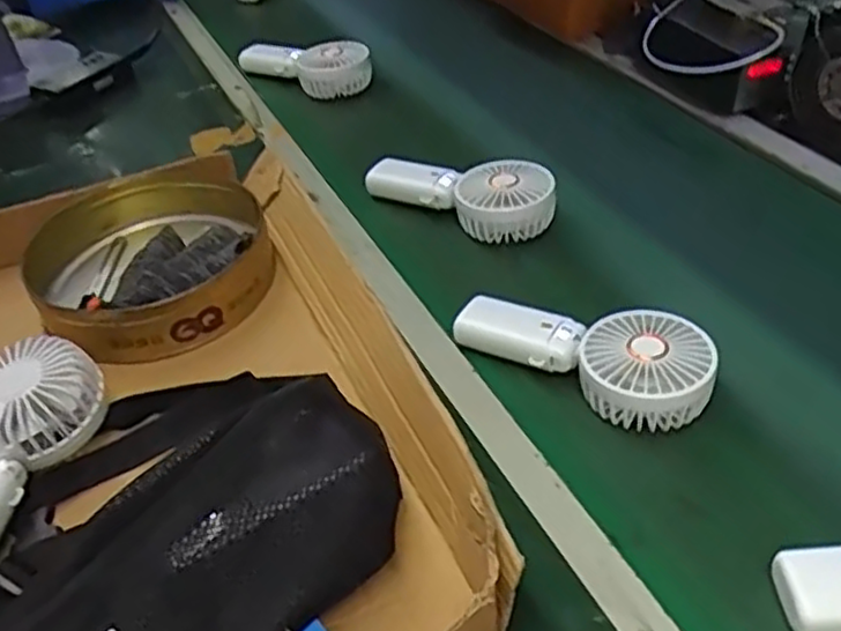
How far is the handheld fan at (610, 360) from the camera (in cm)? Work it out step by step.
Endpoints: (453, 339), (717, 372)
Actual size ≈ 19.2 cm
Apparent size = √((717 − 453)² + (372 − 339)²) = 266 px
Focal length ≈ 790 px
Depth = focal length × actual size / apparent size = 790 × 19.2 / 266 = 57.0 cm
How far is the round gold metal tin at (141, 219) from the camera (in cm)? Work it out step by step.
Endpoints: (21, 272), (275, 272)
Actual size ≈ 21.0 cm
Apparent size = 275 − 21 = 254 px
Depth = focal length × actual size / apparent size = 790 × 21.0 / 254 = 65.3 cm
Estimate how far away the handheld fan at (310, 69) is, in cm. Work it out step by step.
Endpoints: (239, 65), (371, 60)
Actual size ≈ 16.8 cm
Apparent size = √((371 − 239)² + (65 − 60)²) = 132 px
Depth = focal length × actual size / apparent size = 790 × 16.8 / 132 = 100.5 cm
